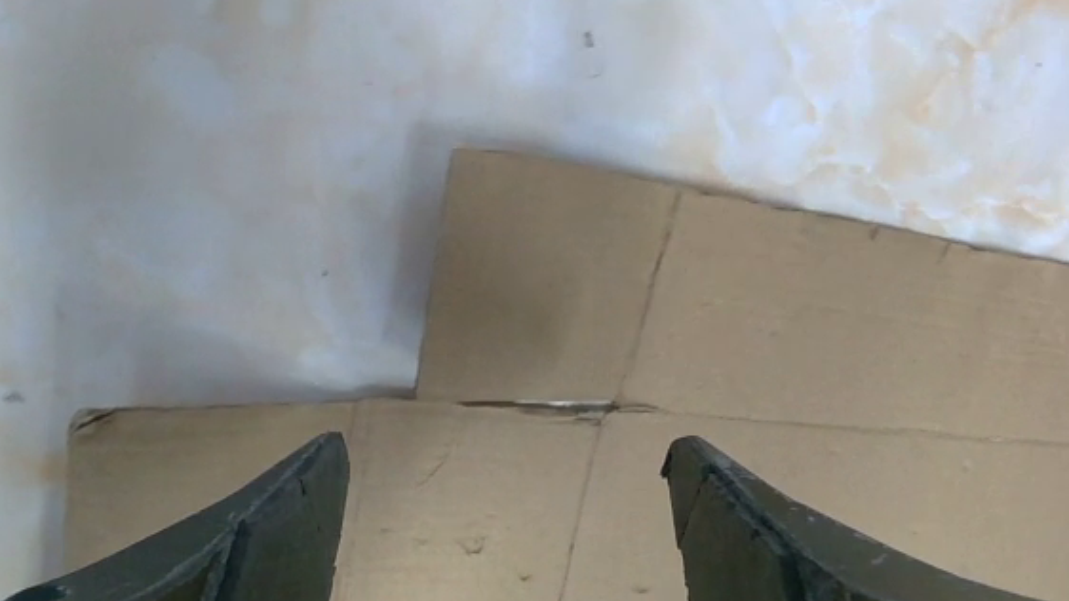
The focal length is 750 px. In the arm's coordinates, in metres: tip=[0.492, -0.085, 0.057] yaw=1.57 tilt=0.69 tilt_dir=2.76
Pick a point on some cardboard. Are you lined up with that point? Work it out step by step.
Cardboard: at (902, 377)
Spot straight below the gripper: (473, 404)
Offset right in the image ≈ 0.134 m
Offset up in the image ≈ -0.005 m (measured in the arm's xy plane; from this camera angle, the point appears above the landing spot)
Image right, in the arm's axes = (cos(yaw), sin(yaw)) = (cos(1.57), sin(1.57)) = (0.001, 1.000)
Image up, in the arm's axes = (-sin(yaw), cos(yaw)) = (-1.000, 0.001)
Move = offset right · image right + offset up · image up = 0.134 · (0.001, 1.000) + (-0.005) · (-1.000, 0.001) = (0.005, 0.134) m
New position = tip + move = (0.492, -0.085) + (0.005, 0.134) = (0.497, 0.049) m
Distance to move = √(0.005² + 0.134²) = 0.134 m
Lined up (within 0.02 m)? 0.134 ≥ 0.02, so no
